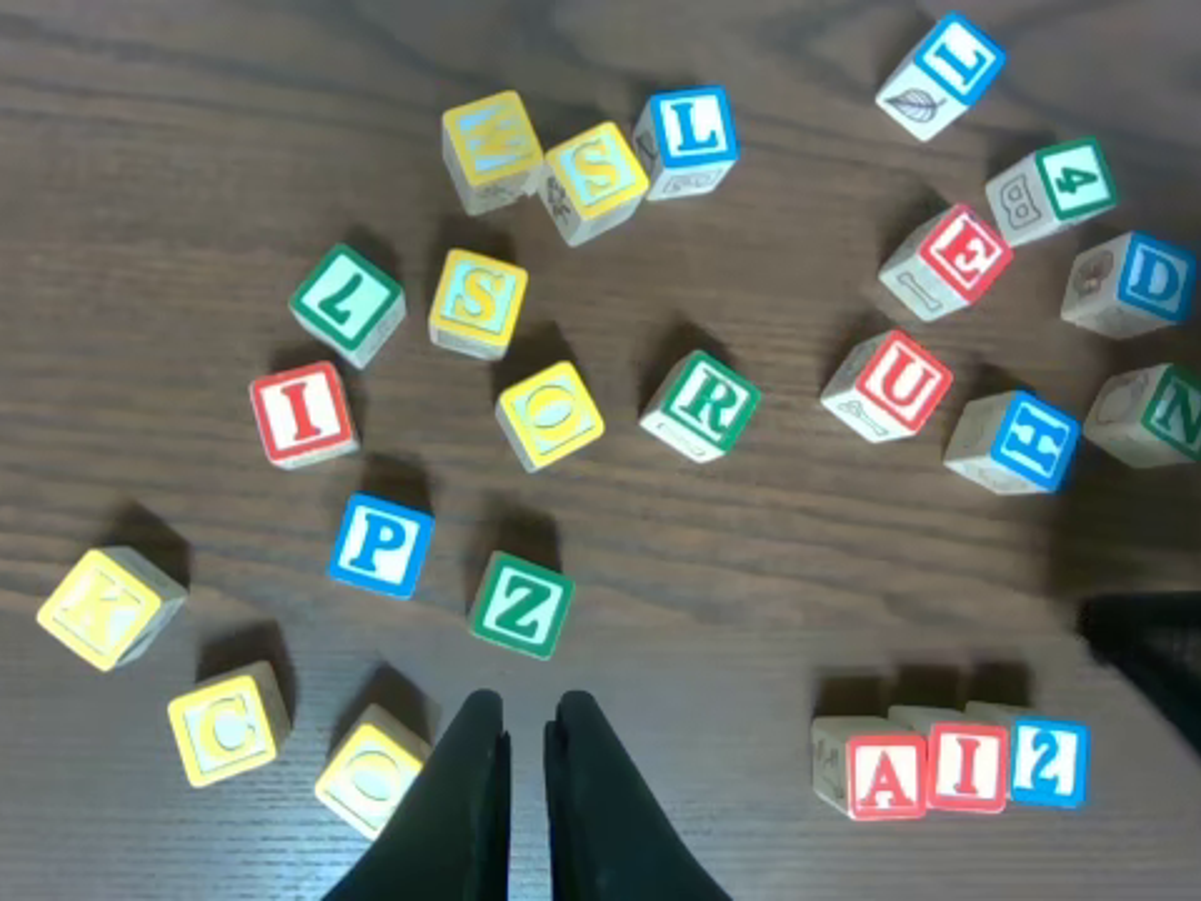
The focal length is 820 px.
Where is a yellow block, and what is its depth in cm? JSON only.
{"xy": [228, 714], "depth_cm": 26.9}
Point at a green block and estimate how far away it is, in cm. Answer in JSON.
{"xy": [524, 596], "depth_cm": 28.4}
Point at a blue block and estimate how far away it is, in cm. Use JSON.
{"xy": [384, 536], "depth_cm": 28.1}
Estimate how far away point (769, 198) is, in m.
0.340
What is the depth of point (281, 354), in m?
0.314
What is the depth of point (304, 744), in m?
0.300
